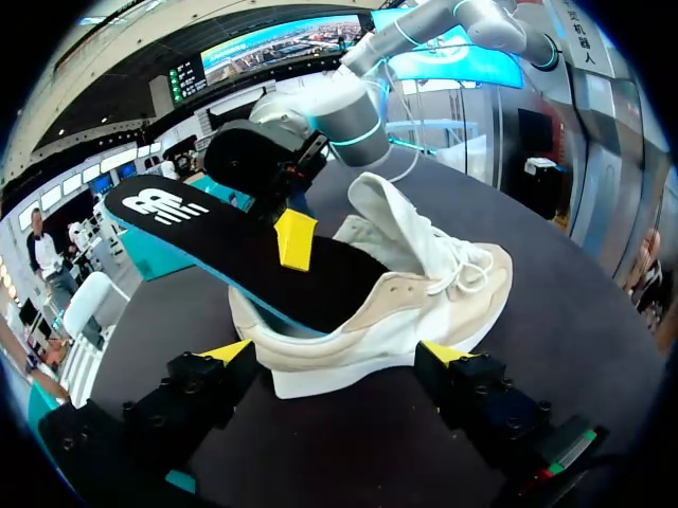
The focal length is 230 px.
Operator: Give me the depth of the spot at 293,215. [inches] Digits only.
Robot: 6.0
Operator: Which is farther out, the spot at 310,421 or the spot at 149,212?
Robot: spot at 310,421
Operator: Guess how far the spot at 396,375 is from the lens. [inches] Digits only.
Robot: 7.2
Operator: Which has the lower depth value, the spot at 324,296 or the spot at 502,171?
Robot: spot at 324,296
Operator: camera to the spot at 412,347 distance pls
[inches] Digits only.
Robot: 6.3
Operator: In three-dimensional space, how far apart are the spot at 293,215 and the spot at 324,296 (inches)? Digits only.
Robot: 2.4
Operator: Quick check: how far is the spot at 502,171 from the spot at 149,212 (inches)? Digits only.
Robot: 82.5
